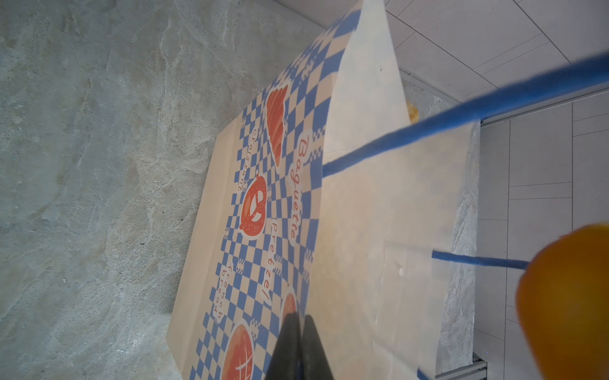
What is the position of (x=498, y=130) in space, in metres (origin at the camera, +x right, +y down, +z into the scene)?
(0.666, -0.205, 0.700)

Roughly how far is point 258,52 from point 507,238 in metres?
0.869

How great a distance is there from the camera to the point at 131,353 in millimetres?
289

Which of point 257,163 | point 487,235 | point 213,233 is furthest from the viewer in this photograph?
point 487,235

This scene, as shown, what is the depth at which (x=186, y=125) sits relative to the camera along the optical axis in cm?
32.2

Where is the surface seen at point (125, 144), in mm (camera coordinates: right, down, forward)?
(-236, -67, 290)

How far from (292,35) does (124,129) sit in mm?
316

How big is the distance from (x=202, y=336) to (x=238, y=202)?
0.127m

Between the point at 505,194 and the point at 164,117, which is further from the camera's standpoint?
the point at 505,194

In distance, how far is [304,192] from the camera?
0.362 ft

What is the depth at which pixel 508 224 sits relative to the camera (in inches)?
26.40

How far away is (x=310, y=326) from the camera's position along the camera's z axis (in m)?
0.076

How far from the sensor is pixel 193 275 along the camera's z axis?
277mm

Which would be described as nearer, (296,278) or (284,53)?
(296,278)

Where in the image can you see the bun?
(567, 302)

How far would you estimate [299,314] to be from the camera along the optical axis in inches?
3.26

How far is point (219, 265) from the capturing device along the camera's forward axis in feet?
0.692

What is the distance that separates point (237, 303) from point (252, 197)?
3.11 inches
